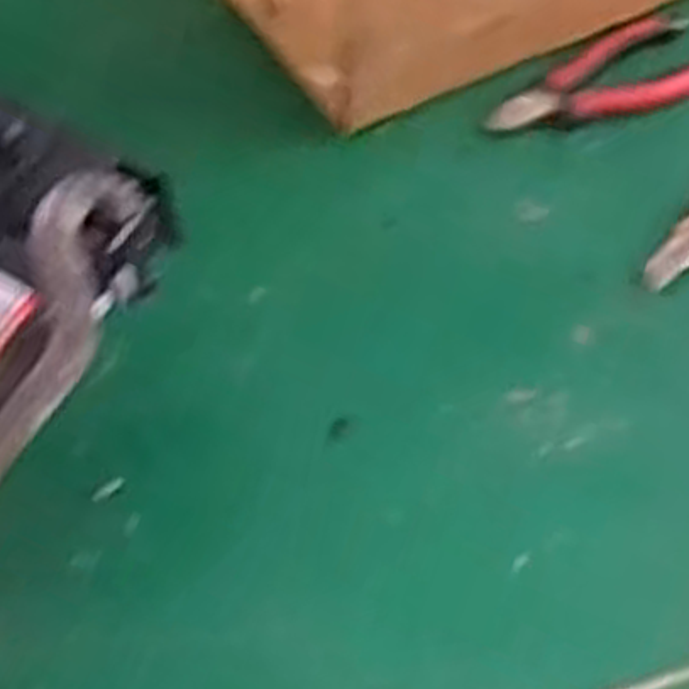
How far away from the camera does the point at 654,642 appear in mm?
746

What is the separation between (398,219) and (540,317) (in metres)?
0.11

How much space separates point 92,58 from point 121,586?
0.39 metres

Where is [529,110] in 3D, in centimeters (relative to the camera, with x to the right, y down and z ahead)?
(11.3, -14.4, 83.8)

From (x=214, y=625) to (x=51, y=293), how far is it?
0.768 feet

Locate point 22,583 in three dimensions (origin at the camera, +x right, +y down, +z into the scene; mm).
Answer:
(-179, 133, 744)

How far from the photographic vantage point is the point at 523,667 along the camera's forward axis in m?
0.74

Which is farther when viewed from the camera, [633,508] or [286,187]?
[286,187]

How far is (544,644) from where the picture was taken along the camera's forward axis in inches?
29.22

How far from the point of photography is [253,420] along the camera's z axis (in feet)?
2.59

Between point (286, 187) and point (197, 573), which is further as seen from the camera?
point (286, 187)

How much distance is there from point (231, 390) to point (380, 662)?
17.9cm

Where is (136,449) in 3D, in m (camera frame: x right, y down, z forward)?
(-0.121, 0.061, 0.778)

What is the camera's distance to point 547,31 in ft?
2.83

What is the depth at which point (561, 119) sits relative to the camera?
877mm

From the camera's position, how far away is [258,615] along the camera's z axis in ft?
2.47

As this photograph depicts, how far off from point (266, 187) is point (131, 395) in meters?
0.17

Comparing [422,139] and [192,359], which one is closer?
[192,359]

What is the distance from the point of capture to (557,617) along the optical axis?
2.452 ft

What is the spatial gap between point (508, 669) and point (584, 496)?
10.9 centimetres

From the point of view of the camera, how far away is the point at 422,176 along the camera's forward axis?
87.1 cm
